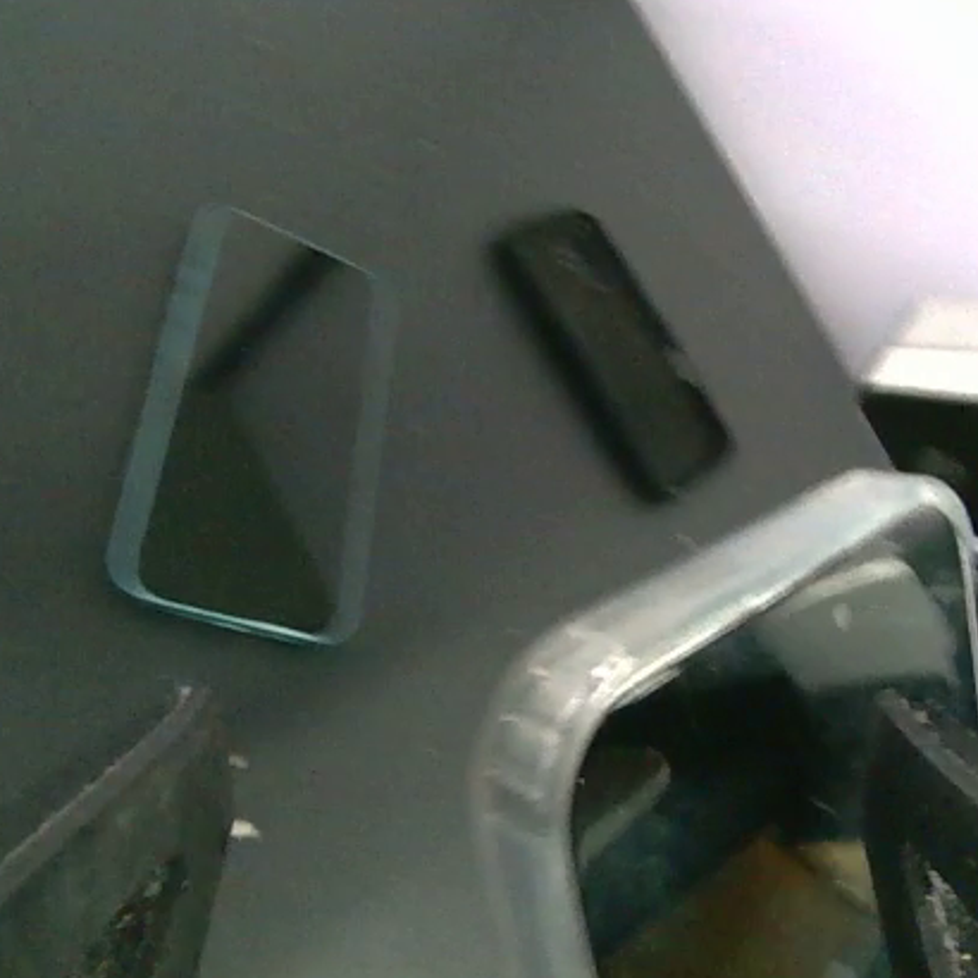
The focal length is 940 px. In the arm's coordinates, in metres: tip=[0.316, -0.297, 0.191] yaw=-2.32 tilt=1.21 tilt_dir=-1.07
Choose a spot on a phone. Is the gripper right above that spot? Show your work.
Phone: pixel (619, 356)
Spot straight below the gripper: (545, 752)
Error right in the picture ≈ 0.178 m
Error up in the picture ≈ 0.265 m
Picture right, in the arm's axes = (cos(yaw), sin(yaw)) = (cos(-2.32), sin(-2.32)) = (-0.681, -0.732)
Picture up, in the arm's axes = (-sin(yaw), cos(yaw)) = (0.732, -0.681)
Move = error right × picture right + error up × picture up = 0.178 × (-0.681, -0.732) + 0.265 × (0.732, -0.681) = (0.073, -0.311) m
Target = tip + move = (0.316, -0.297) + (0.073, -0.311) = (0.389, -0.608) m
Length of the move = √(0.073² + (-0.311)²) = 0.319 m
Lined up (within 0.02 m)? 0.319 ≥ 0.02, so no
